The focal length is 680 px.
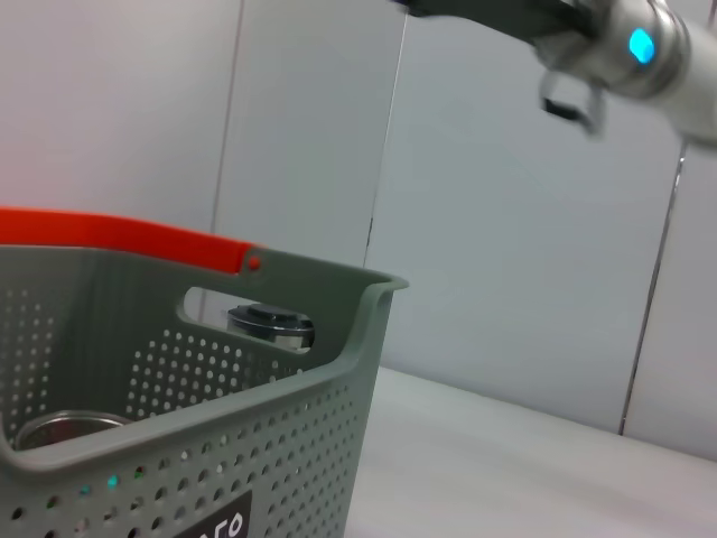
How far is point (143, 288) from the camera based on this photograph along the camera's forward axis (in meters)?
0.488

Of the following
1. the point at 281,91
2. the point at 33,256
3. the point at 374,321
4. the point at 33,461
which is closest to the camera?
the point at 33,461

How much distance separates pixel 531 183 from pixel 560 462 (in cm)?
36.5

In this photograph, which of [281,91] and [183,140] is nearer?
[183,140]

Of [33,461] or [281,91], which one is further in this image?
[281,91]

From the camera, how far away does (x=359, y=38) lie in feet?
2.900

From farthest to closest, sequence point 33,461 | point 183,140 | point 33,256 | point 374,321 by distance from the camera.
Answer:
point 183,140 → point 33,256 → point 374,321 → point 33,461

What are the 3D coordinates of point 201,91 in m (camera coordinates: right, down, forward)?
(-0.134, -0.162, 0.611)

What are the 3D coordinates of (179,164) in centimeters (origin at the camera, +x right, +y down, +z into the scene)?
(-15.1, -9.6, 60.3)

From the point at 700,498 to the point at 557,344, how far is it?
0.259 meters

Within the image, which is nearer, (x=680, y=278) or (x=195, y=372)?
(x=195, y=372)

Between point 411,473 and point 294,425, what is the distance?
352mm

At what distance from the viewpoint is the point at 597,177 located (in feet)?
2.813

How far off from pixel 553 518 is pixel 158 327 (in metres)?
0.358

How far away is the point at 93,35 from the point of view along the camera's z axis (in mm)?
496

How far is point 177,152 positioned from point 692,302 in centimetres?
60.9

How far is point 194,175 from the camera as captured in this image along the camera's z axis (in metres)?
0.624

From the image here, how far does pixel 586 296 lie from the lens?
866 millimetres

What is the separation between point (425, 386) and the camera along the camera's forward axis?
91.8cm

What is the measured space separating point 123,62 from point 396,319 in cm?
57.1

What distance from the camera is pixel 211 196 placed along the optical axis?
652 millimetres

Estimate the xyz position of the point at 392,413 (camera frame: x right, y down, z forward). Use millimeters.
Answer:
(47, 160, 779)

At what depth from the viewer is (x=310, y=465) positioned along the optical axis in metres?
0.320
